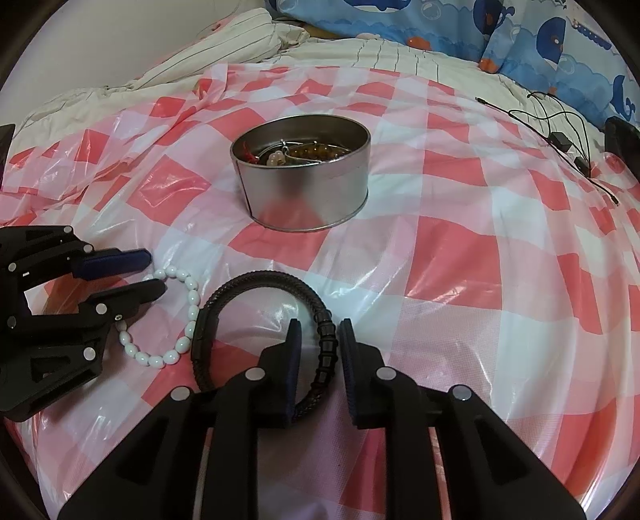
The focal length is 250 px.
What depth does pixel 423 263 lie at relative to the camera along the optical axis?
0.126m

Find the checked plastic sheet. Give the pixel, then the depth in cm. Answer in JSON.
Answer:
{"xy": [460, 256], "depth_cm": 12.3}

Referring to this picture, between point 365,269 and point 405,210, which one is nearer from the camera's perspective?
point 365,269

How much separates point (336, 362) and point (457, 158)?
8.09 inches

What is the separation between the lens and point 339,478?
73 millimetres

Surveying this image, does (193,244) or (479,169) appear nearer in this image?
(193,244)

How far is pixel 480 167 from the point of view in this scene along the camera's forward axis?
6.85 inches

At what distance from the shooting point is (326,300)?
0.121 meters

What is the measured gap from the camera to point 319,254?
0.138m

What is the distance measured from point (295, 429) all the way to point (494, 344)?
10.2 centimetres

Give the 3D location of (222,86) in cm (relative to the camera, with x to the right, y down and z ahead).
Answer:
(-17.5, -32.3, 32.3)

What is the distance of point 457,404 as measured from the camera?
60 mm

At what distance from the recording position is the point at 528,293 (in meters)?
0.105

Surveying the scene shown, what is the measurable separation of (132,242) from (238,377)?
0.485ft

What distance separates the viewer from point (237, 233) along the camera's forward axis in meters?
0.156

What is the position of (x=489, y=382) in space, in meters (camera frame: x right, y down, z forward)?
(0.081, 0.055, 0.088)

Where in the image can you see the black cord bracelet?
(256, 316)

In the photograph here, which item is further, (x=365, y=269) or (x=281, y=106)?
(x=281, y=106)
